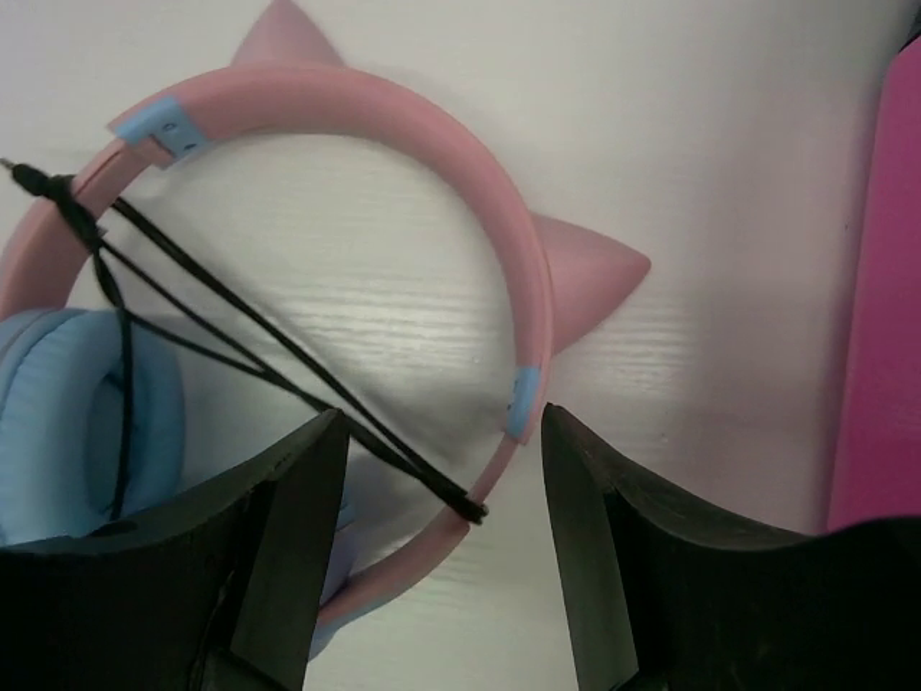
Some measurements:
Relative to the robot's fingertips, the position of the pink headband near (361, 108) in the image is higher.
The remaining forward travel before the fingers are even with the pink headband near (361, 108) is 10 centimeters.
